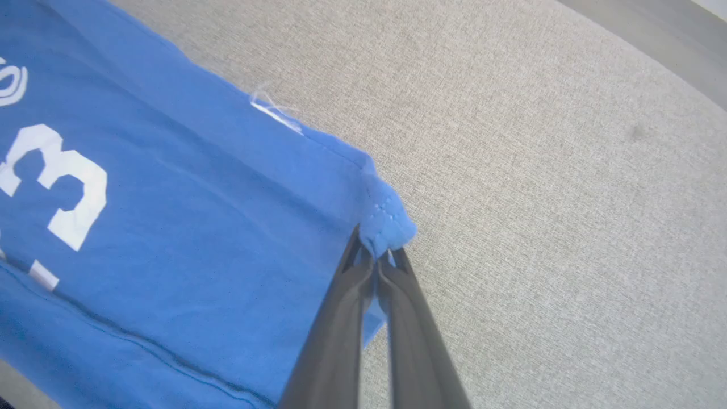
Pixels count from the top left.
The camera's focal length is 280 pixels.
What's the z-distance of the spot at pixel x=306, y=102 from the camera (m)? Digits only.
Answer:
0.188
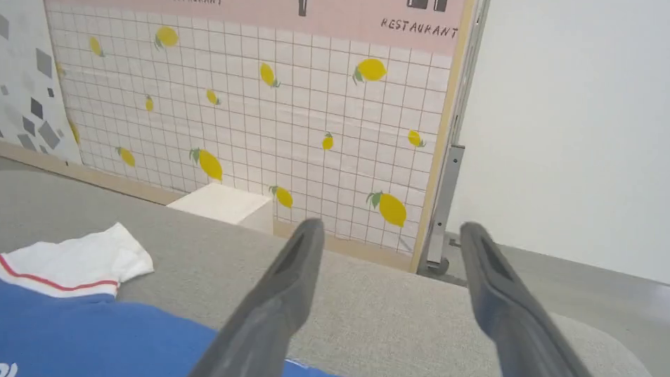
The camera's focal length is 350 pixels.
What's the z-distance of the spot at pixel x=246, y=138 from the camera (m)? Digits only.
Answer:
1.064
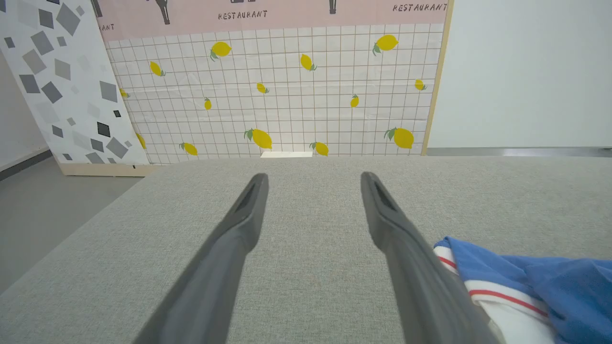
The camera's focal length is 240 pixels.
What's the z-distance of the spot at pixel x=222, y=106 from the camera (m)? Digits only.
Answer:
0.964
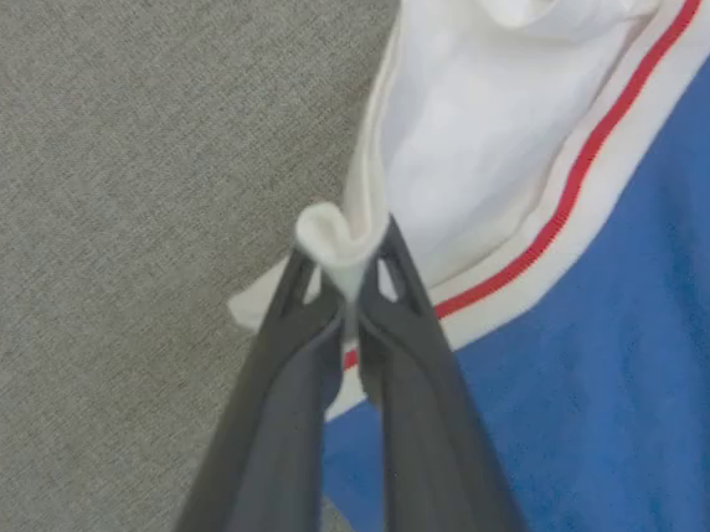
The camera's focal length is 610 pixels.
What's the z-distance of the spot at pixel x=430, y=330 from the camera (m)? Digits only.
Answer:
0.083
